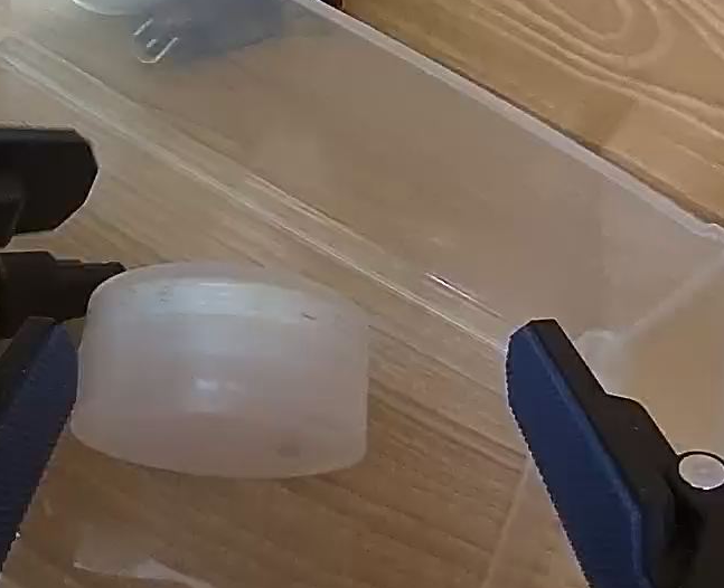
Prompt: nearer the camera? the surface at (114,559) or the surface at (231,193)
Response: the surface at (114,559)

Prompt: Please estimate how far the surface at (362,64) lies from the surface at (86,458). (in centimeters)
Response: 12.8 cm

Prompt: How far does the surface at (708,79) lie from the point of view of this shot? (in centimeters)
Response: 26.1 cm

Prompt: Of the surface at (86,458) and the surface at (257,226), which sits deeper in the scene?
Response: the surface at (257,226)

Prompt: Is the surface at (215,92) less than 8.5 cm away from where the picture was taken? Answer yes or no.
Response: no

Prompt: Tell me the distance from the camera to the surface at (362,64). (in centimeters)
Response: 17.6 cm

